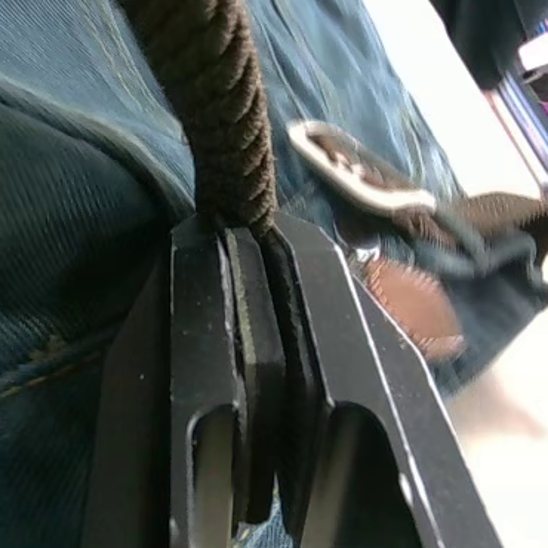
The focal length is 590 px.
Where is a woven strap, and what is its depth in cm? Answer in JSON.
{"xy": [196, 25], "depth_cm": 6.5}
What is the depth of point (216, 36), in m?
0.07
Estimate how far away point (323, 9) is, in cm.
29.5
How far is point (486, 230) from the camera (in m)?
0.22
